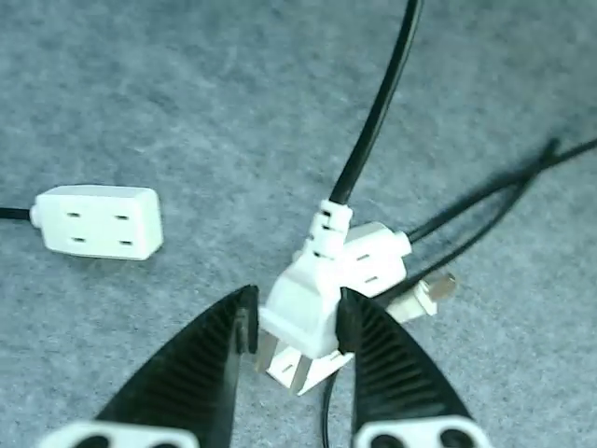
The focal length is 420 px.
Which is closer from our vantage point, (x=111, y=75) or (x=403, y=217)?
(x=111, y=75)

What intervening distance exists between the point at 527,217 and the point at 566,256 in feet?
0.11

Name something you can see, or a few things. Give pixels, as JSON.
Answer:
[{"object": "white two-prong plug", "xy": [303, 303]}]

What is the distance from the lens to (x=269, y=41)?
0.19 metres

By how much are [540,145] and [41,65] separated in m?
0.24

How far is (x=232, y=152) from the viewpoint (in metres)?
0.20

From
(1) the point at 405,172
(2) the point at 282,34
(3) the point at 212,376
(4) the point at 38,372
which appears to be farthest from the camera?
(4) the point at 38,372

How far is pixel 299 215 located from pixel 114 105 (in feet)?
0.33

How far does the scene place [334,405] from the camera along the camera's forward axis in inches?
9.95

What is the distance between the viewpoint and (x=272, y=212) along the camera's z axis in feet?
0.71

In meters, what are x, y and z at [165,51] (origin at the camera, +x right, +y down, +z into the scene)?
(-0.065, -0.078, 0.191)

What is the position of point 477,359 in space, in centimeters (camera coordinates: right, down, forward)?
(9.8, 7.9, 24.8)

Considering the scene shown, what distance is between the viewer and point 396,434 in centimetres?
7.5

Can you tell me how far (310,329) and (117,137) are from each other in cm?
14.1

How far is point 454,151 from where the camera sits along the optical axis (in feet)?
0.69

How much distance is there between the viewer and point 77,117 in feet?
0.65

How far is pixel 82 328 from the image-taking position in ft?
0.75

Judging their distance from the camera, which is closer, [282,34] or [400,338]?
[400,338]
